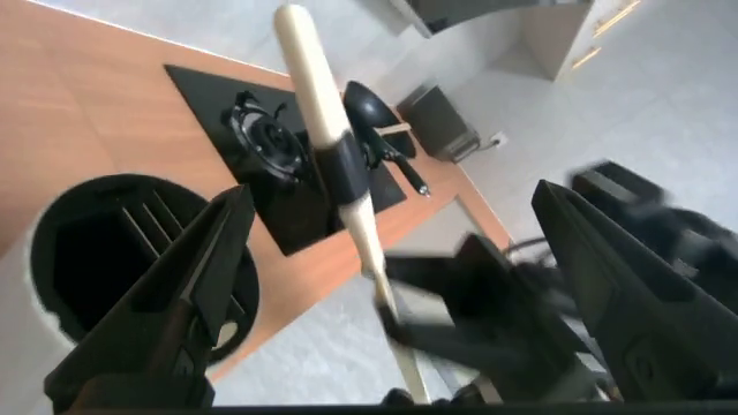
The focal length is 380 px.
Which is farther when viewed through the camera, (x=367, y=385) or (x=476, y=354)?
(x=367, y=385)

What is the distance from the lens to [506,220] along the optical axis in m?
2.147

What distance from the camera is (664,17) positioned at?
1.816m

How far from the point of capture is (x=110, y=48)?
1.868 feet

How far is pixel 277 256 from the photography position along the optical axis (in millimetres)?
619

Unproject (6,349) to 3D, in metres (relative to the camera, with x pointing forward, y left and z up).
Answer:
(0.172, 0.169, -0.066)

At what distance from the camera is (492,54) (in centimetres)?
200.2

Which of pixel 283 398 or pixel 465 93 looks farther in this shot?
pixel 465 93

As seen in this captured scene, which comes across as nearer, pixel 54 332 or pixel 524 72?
pixel 54 332

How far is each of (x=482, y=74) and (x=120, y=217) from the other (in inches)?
87.34

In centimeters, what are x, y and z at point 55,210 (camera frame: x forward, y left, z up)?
(18.6, 15.7, 0.0)

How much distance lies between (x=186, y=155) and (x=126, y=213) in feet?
1.287

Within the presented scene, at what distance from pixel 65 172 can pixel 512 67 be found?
2160 millimetres

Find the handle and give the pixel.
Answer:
(323, 110)

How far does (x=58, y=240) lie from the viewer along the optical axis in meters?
0.181

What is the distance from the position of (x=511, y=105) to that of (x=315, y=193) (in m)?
1.660

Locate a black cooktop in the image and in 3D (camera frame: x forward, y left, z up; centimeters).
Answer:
(295, 221), at (71.3, 13.7, -2.3)

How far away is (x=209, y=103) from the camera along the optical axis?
695mm

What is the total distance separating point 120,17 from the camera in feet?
2.082
